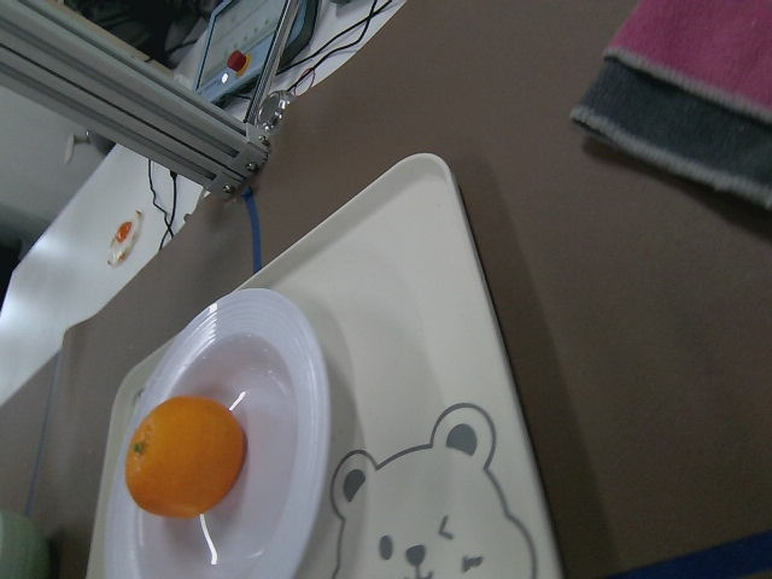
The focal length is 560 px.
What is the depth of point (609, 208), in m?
0.243
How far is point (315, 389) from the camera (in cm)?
32.7
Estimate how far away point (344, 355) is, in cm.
34.1
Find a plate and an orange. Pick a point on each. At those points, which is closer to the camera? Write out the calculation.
Plate: pixel (247, 355), depth: about 39.4 cm
Orange: pixel (186, 451), depth: about 33.7 cm
Comparison: 33.7 < 39.4
Answer: orange
